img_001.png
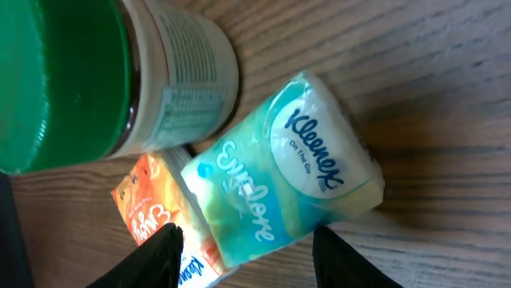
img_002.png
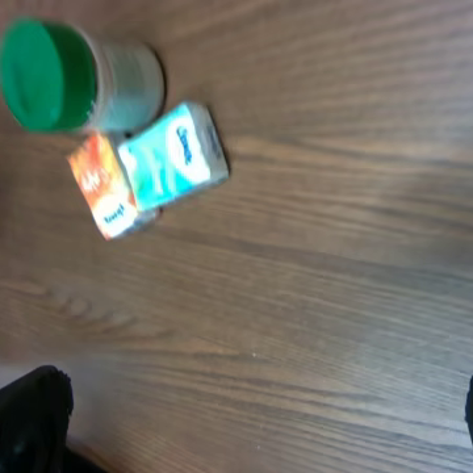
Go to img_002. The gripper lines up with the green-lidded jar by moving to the left.
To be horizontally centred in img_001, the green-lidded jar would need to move right.
